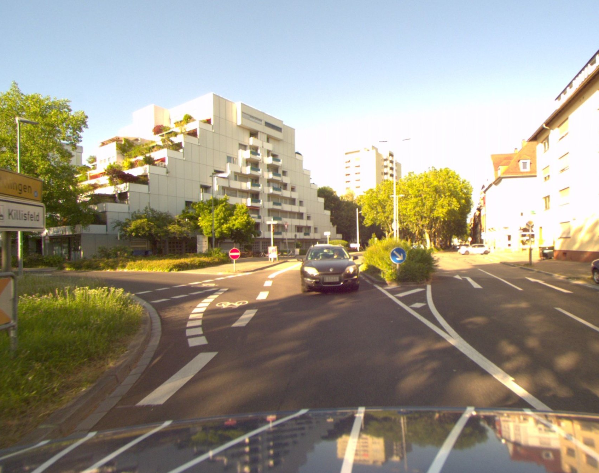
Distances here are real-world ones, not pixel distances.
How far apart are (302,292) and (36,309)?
569cm

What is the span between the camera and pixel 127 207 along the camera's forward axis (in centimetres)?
4575

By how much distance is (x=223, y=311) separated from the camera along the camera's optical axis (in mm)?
8598

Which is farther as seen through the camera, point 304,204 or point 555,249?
point 304,204

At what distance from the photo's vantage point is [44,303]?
22.8 ft

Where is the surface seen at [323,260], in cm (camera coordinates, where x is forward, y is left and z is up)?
(1253, -101, -93)

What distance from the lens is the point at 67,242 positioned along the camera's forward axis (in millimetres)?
49339

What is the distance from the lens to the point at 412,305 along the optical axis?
7694 millimetres

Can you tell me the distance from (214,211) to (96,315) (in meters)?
39.8

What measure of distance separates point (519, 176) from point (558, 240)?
2314 centimetres

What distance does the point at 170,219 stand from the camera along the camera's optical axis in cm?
4246

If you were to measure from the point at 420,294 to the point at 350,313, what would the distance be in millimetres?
3040

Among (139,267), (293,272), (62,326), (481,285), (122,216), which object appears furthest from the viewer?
(122,216)

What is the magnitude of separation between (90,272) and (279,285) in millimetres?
16664

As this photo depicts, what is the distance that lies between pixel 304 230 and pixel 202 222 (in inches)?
1149

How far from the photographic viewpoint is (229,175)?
56.2m

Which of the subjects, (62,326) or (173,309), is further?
(173,309)

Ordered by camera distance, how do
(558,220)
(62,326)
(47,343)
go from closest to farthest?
(47,343) < (62,326) < (558,220)

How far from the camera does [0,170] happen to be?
34.8 m

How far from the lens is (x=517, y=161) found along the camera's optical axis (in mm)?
43834

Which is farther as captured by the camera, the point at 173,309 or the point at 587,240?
the point at 587,240

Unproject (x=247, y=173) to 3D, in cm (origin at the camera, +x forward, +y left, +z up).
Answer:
(5872, 817, 1077)

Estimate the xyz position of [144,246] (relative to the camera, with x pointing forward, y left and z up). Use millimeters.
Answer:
(47300, 19662, -1404)
